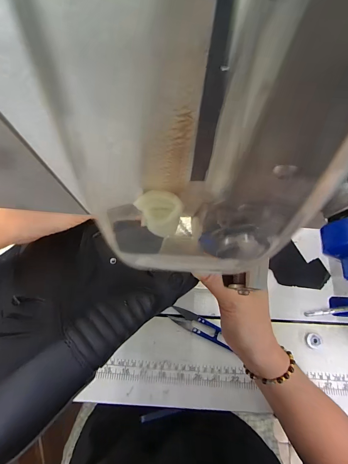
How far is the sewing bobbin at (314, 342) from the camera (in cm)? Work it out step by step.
Endpoints: (305, 340), (322, 340)
Actual size ≈ 2.5 cm
Size in the image = 322 - 305 = 17 px
Focal length ≈ 270 px
Depth = focal length × actual size / size in the image = 270 × 2.5 / 17 = 39.7 cm
